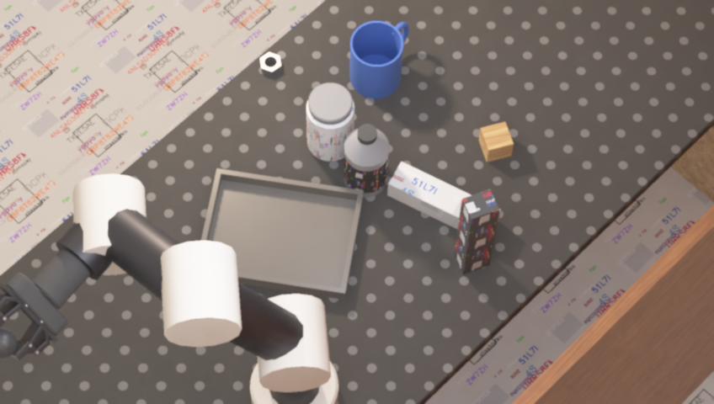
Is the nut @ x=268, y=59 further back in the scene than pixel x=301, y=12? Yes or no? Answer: No.
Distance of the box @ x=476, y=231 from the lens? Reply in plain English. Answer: Maybe 2.85 m.
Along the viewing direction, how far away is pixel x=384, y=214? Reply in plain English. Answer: Estimated at 3.03 m.
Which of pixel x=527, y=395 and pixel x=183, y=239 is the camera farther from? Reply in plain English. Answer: Pixel x=183, y=239, I'd say.
